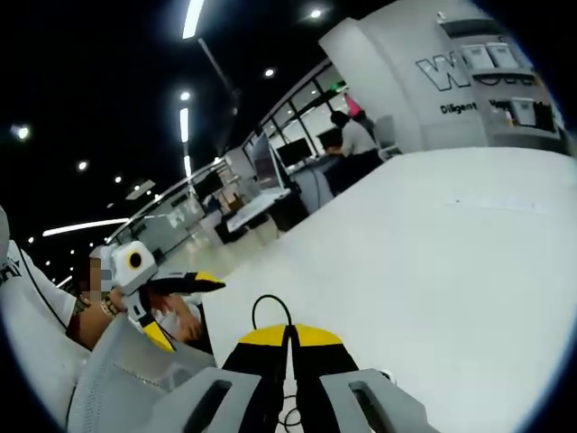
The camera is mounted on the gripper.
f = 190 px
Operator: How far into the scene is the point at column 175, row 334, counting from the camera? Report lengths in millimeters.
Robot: 580 millimeters
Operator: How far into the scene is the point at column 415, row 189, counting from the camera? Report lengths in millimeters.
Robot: 476 millimeters
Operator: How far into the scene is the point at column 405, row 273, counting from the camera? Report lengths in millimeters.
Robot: 255 millimeters
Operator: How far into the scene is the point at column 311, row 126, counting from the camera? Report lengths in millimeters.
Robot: 3641 millimeters
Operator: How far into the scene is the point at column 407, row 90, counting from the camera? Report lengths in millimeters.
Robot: 1376 millimeters
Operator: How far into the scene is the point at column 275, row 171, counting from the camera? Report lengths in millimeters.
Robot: 667 millimeters
